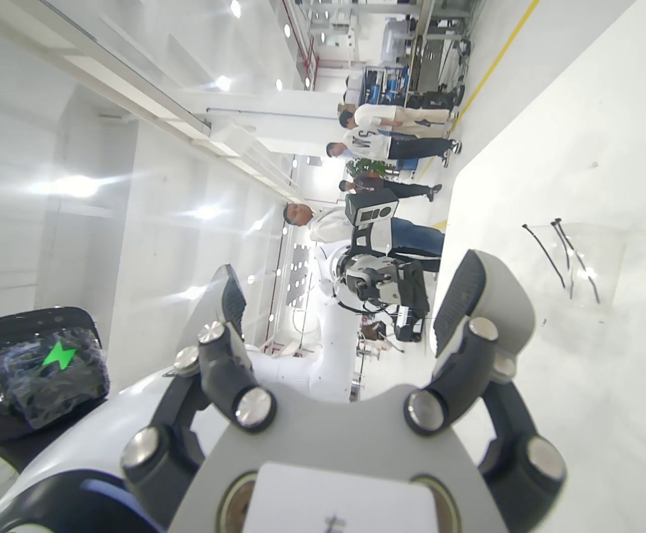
<question>From the camera, how far is the surface at <98, 30> in m? Reply in plain English.</question>
<answer>Estimated at 3.84 metres.</answer>
<question>Of the two, the surface at <513, 79> and the surface at <387, 102>, which one is farther back? Reply in plain English.</question>
<answer>The surface at <387, 102> is more distant.</answer>
<question>Determine whether the surface at <170, 30> is located at a distance greater than 10 metres from the camera.</question>
<answer>nope</answer>
<question>distance camera the surface at <89, 140>
Use m. Reply in plain English.</question>
<answer>The camera is 4.87 metres from the surface at <89, 140>.</answer>
<question>Which is closer to the camera if you compare the surface at <225, 228> and the surface at <93, 172>? Reply in plain English.</question>
<answer>The surface at <93, 172> is nearer.</answer>
